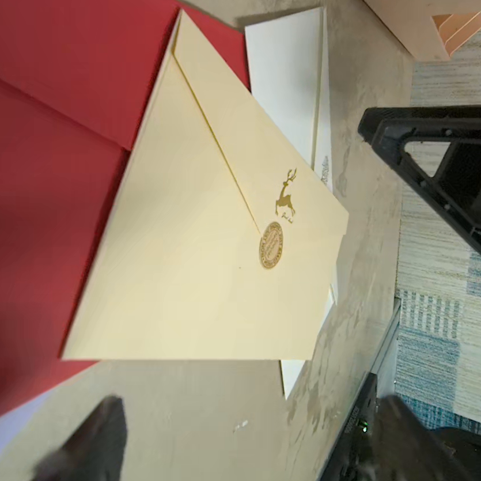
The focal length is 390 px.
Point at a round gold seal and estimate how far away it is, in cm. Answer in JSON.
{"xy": [271, 242], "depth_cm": 21.4}
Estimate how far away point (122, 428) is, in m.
0.089
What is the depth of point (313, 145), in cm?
25.4
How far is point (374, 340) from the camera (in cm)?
51.1
